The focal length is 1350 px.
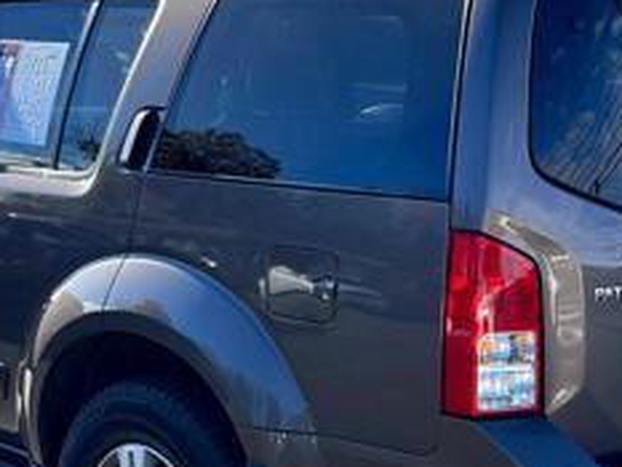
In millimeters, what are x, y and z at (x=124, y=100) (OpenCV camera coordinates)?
(-509, -364, 3673)

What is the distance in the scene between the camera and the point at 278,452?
3.11 metres

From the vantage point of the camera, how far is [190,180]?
3.41m

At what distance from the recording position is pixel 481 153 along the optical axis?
2892 mm

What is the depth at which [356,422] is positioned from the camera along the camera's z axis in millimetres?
3005

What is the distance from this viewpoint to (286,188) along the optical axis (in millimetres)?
3189

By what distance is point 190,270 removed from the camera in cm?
334

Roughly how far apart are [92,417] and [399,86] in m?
1.23

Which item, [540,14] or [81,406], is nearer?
[540,14]

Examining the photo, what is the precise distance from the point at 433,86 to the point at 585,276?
21.0 inches

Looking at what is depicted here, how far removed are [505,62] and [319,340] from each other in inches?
29.2

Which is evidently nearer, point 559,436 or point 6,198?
point 559,436

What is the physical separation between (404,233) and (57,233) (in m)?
1.19

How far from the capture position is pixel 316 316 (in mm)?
3058

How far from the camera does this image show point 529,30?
2996 millimetres

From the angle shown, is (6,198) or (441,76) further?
(6,198)

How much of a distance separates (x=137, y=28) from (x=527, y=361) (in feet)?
5.07

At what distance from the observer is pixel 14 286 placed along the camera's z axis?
12.6ft

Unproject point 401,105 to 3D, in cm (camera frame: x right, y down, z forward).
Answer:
(21, -29, 306)

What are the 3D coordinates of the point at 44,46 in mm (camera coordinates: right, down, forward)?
(-805, -563, 4058)

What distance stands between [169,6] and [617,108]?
4.14 ft
